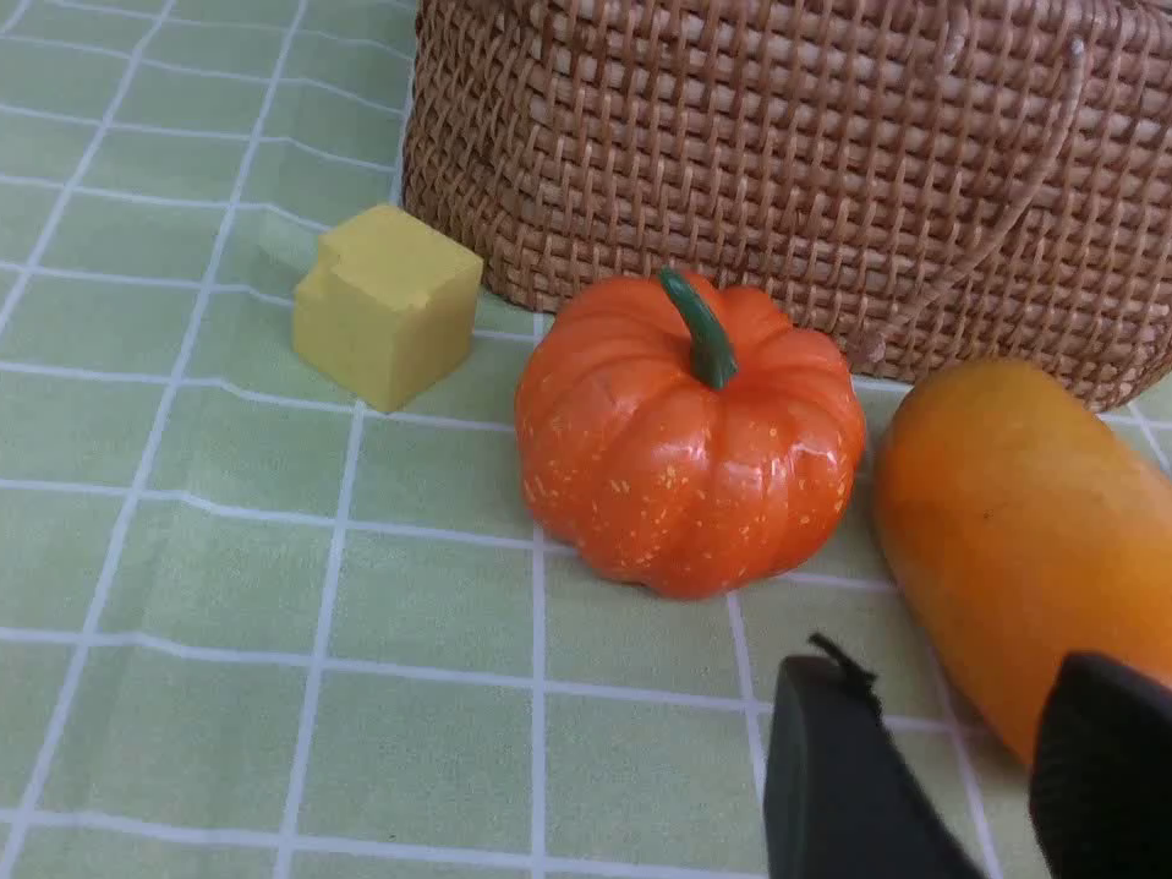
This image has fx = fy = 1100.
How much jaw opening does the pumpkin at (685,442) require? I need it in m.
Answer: Roughly 0.078m.
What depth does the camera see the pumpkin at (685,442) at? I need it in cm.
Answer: Roughly 23.1cm.
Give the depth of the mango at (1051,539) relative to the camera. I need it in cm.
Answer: Roughly 23.1cm.
